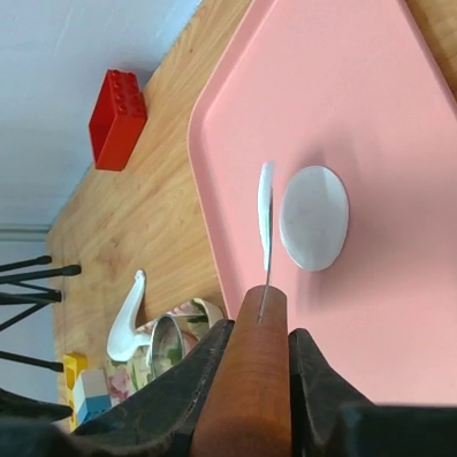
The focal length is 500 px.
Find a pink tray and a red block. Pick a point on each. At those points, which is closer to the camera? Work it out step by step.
Pink tray: at (435, 321), depth ≈ 23.1 cm
Red block: at (120, 117), depth ≈ 51.9 cm
Depths: 23.1 < 51.9
Closer: pink tray
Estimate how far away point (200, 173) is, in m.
0.408
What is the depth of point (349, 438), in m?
0.039
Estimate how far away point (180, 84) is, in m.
0.462
